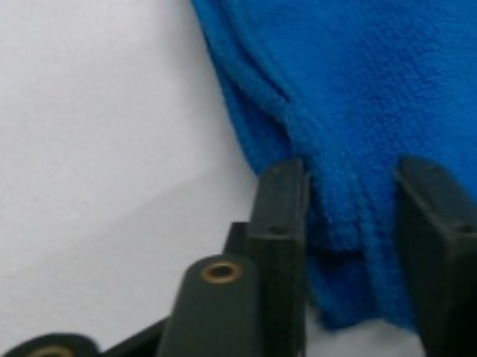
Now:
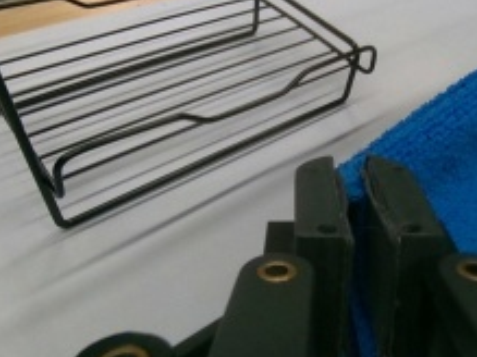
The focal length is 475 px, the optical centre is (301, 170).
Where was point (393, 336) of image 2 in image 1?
on the gripper
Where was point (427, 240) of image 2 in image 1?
on the gripper
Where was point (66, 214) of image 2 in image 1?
out of view
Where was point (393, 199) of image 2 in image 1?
on the gripper
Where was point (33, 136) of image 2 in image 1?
out of view
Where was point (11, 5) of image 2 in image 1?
out of view
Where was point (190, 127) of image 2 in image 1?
out of view
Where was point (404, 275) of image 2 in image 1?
on the gripper
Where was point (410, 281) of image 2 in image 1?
on the gripper
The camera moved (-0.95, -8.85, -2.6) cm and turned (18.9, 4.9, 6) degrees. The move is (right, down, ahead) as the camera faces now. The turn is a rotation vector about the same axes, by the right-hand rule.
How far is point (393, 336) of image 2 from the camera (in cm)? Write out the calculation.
In image 1: it moves with the camera, so can't triangulate
Depth by eye ≈ 7.9 cm
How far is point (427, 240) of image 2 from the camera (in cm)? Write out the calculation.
In image 1: it moves with the camera, so can't triangulate
Depth by eye ≈ 7.6 cm
